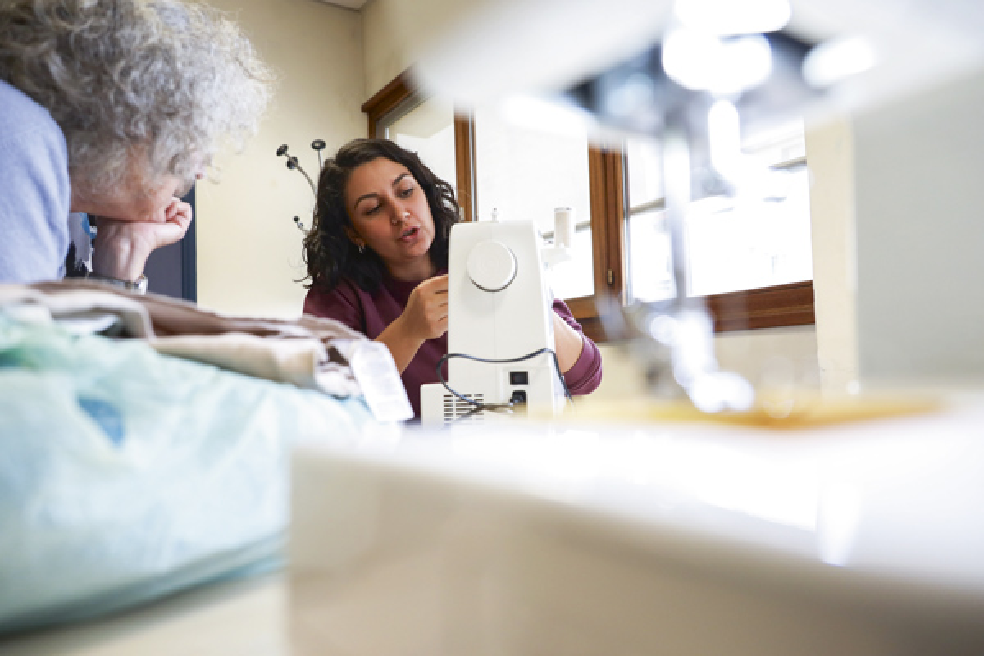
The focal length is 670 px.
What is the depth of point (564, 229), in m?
0.954
